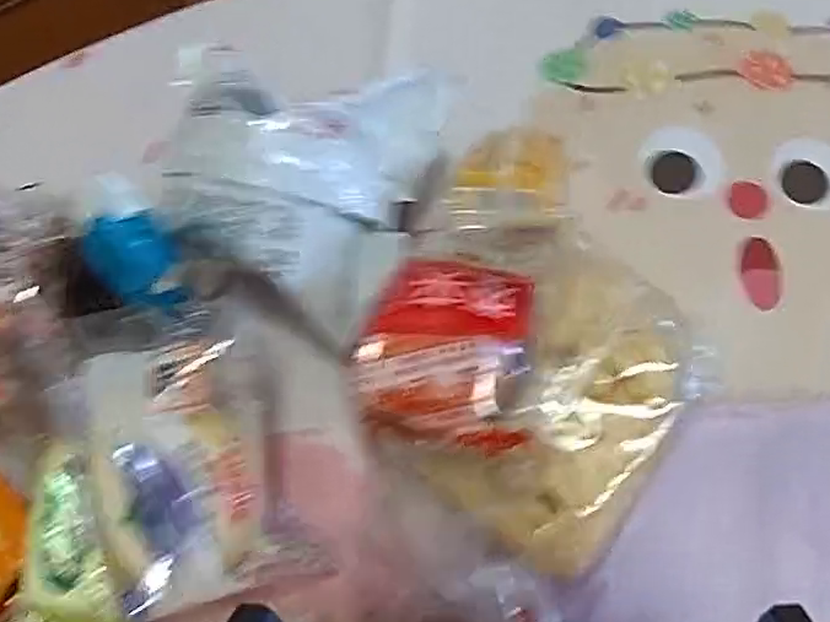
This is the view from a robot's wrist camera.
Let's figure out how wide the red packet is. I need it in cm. 4.1
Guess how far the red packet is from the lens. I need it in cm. 17.5
